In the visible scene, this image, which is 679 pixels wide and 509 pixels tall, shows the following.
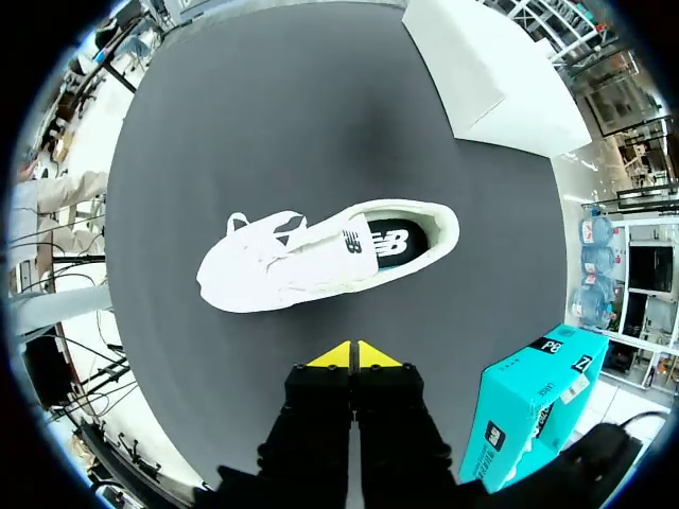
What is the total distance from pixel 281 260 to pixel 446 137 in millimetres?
306

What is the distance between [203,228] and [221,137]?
0.141 m

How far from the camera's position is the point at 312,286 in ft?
0.624

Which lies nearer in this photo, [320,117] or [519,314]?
[320,117]

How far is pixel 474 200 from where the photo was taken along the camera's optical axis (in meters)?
0.305

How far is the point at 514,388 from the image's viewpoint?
0.780 feet

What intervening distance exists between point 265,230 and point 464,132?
313 millimetres

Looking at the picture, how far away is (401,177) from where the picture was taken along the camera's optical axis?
0.288 metres

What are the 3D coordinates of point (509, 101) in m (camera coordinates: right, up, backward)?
(0.184, 0.191, -0.166)

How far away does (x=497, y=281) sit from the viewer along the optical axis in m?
0.315

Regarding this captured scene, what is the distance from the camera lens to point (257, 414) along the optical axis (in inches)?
10.57

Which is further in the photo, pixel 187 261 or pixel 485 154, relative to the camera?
pixel 485 154

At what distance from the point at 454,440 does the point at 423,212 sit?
0.466 meters

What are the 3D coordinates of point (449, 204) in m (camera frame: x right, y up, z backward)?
(0.137, 0.083, -0.299)

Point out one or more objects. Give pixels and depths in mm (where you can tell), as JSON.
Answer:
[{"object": "sneaker", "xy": [317, 255], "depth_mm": 190}, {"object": "teal shoebox", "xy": [529, 408]}, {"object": "white box", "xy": [493, 70]}]

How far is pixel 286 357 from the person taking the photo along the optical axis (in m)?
0.274

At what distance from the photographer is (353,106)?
276 millimetres

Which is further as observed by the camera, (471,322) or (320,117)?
(471,322)
